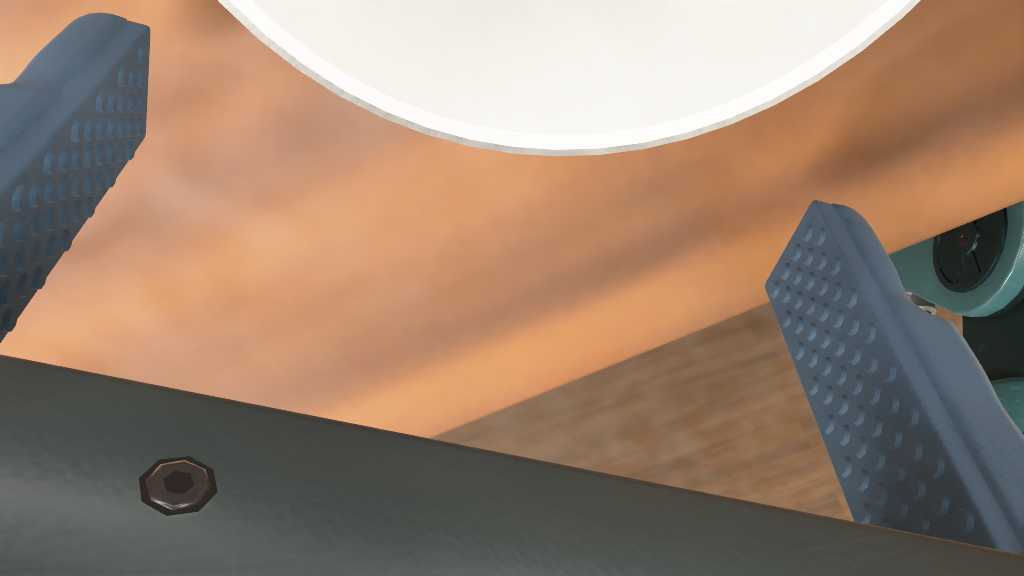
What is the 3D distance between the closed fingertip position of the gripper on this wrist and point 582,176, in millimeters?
35

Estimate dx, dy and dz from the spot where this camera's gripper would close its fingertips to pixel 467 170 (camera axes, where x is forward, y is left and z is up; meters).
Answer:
(0.029, 0.005, 0.003)

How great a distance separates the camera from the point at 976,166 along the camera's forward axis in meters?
0.180

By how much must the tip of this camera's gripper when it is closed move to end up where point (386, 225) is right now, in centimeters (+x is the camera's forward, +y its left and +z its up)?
(3.7, 2.2, -0.7)

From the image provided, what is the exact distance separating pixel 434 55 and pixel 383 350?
0.134 m

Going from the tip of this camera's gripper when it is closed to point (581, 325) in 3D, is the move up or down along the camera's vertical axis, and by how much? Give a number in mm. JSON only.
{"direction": "down", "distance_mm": 29}

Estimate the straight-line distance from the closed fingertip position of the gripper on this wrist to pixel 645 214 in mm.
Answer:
48

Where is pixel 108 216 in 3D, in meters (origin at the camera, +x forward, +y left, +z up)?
(0.187, 0.084, 0.015)

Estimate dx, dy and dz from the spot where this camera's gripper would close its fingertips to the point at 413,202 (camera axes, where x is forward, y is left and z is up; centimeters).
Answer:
(3.4, 1.6, -0.3)

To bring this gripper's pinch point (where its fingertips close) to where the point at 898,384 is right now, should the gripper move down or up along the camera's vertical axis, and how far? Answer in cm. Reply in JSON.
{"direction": "down", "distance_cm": 3.3}

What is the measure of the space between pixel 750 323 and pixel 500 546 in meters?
1.209

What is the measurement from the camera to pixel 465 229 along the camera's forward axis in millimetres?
189

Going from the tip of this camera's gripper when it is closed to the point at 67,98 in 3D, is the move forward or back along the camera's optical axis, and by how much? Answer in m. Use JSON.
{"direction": "back", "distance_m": 0.038}

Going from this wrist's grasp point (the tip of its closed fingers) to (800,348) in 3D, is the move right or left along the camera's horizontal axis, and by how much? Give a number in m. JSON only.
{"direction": "right", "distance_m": 0.051}

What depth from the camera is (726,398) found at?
1310 millimetres

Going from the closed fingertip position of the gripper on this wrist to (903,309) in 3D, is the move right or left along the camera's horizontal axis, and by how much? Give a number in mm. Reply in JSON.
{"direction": "right", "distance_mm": 61}

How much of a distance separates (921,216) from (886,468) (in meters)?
0.087

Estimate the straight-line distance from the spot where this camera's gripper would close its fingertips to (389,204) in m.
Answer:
0.040

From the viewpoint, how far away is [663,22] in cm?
8.9

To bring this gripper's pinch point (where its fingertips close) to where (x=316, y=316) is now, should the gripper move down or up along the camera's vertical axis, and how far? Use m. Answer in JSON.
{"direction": "down", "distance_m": 0.027}
